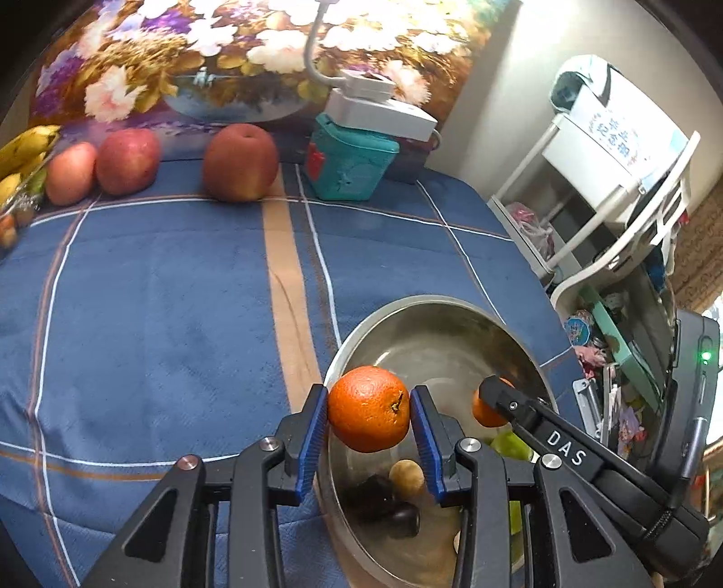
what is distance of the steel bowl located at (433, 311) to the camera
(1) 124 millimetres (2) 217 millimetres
(2)

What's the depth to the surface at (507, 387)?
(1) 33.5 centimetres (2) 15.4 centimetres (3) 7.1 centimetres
(2)

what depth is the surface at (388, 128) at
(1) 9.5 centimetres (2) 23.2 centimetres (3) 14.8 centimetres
(2)

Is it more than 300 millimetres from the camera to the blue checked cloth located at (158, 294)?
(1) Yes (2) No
(2)

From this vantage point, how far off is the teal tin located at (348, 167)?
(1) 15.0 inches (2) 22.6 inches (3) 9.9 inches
(3)

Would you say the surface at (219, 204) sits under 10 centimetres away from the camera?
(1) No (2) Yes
(1)

